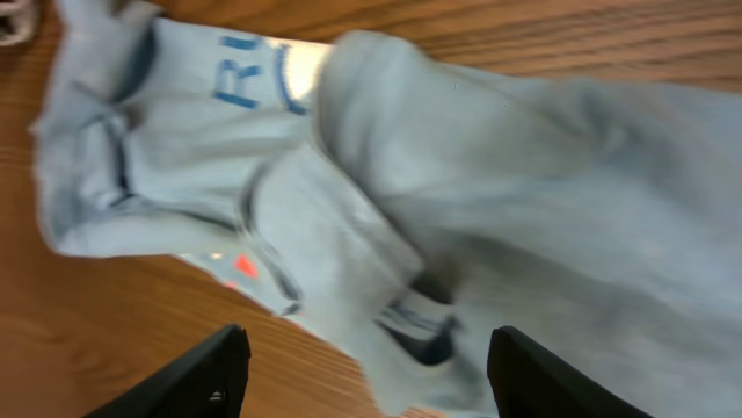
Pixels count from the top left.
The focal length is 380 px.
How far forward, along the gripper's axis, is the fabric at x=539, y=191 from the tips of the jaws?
Roughly 8.7 cm.

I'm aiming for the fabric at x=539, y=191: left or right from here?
Hmm, right.

